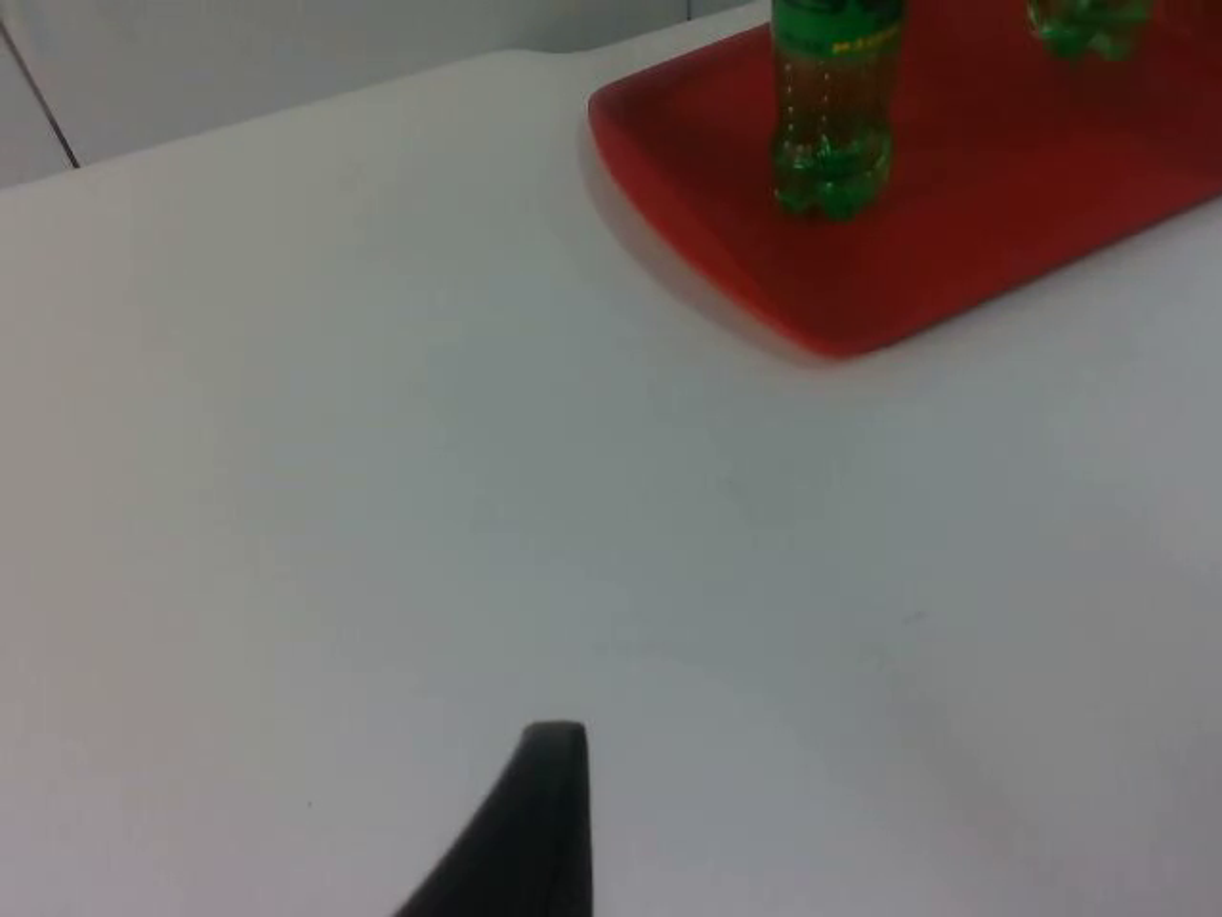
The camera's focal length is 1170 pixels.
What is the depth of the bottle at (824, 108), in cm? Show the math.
Actual size ≈ 5.1 cm
Endpoints: (780, 108), (887, 110)
Apparent size = √((887 - 780)² + (110 - 108)²) = 107 px
Distance from the camera = focal length × actual size / apparent size = 1170 × 5.1 / 107 = 55.8 cm
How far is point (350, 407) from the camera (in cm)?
55.7
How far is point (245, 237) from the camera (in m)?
0.65
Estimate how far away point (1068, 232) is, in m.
0.58
